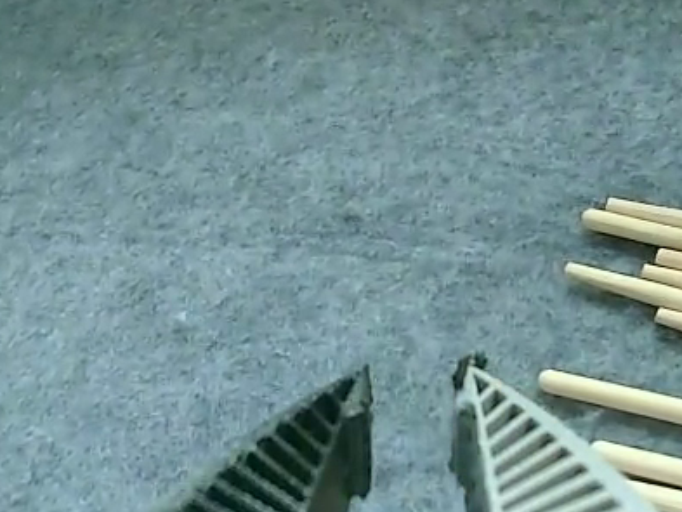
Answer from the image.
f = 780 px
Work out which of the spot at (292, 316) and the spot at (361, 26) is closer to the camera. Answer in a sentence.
It's the spot at (292, 316).
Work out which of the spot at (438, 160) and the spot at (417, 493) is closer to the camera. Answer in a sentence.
It's the spot at (417, 493).
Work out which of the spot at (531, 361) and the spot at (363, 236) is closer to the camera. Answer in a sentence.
It's the spot at (531, 361).
